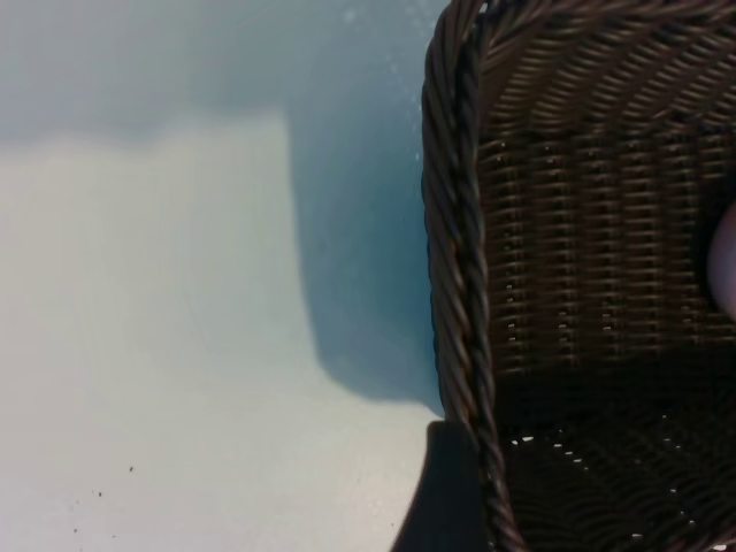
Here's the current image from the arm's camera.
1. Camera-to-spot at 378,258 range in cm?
28.7
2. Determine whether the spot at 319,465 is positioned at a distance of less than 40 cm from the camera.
yes
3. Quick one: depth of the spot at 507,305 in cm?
28.7
